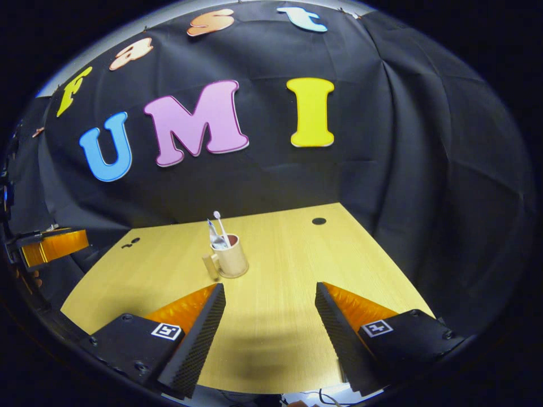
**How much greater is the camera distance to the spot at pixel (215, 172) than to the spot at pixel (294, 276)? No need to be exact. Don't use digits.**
twenty-three centimetres

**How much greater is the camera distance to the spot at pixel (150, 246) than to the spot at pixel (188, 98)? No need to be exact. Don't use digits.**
fourteen centimetres

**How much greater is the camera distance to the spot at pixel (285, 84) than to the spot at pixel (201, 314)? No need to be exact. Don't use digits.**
forty-one centimetres

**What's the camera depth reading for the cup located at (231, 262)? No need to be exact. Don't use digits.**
forty-three centimetres

